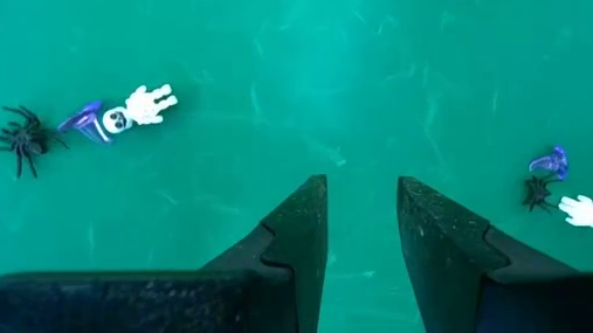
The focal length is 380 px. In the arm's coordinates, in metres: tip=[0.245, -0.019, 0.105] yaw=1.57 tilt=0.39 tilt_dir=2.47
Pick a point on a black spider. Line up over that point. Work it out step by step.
Black spider: at (26, 138)
Going straight down, the gripper lands at: (299, 151)
Error right in the picture: about -0.134 m
Error up in the picture: about 0.011 m
Picture right, in the arm's axes = (cos(yaw), sin(yaw)) = (cos(1.57), sin(1.57)) = (0.001, 1.000)
Picture up, in the arm's axes = (-sin(yaw), cos(yaw)) = (-1.000, 0.001)
Move = error right * picture right + error up * picture up = -0.134 * (0.001, 1.000) + 0.011 * (-1.000, 0.001) = (-0.011, -0.134) m
Goal = tip + move = (0.245, -0.019) + (-0.011, -0.134) = (0.234, -0.153) m
Distance to move = sqrt((-0.011)^2 + (-0.134)^2) = 0.134 m
Lined up before moving (within 0.02 m)? 0.134 >= 0.02, so no
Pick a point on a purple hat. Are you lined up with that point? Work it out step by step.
Purple hat: at (553, 162)
Going straight down, the gripper lands at: (299, 151)
Error right in the picture: about 0.175 m
Error up in the picture: about -0.014 m
Picture right, in the arm's axes = (cos(yaw), sin(yaw)) = (cos(1.57), sin(1.57)) = (0.001, 1.000)
Picture up, in the arm's axes = (-sin(yaw), cos(yaw)) = (-1.000, 0.001)
Move = error right * picture right + error up * picture up = 0.175 * (0.001, 1.000) + (-0.014) * (-1.000, 0.001) = (0.014, 0.175) m
Goal = tip + move = (0.245, -0.019) + (0.014, 0.175) = (0.259, 0.156) m
Distance to move = sqrt(0.014^2 + 0.175^2) = 0.176 m
Lined up (within 0.02 m)? 0.176 >= 0.02, so no
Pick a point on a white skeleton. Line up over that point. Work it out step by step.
White skeleton: at (145, 103)
Going straight down, the gripper lands at: (299, 151)
Error right in the picture: about -0.079 m
Error up in the picture: about 0.027 m
Picture right, in the arm's axes = (cos(yaw), sin(yaw)) = (cos(1.57), sin(1.57)) = (0.001, 1.000)
Picture up, in the arm's axes = (-sin(yaw), cos(yaw)) = (-1.000, 0.001)
Move = error right * picture right + error up * picture up = -0.079 * (0.001, 1.000) + 0.027 * (-1.000, 0.001) = (-0.027, -0.079) m
Goal = tip + move = (0.245, -0.019) + (-0.027, -0.079) = (0.218, -0.098) m
Distance to move = sqrt((-0.027)^2 + (-0.079)^2) = 0.083 m
Lined up before moving (within 0.02 m)? 0.083 >= 0.02, so no
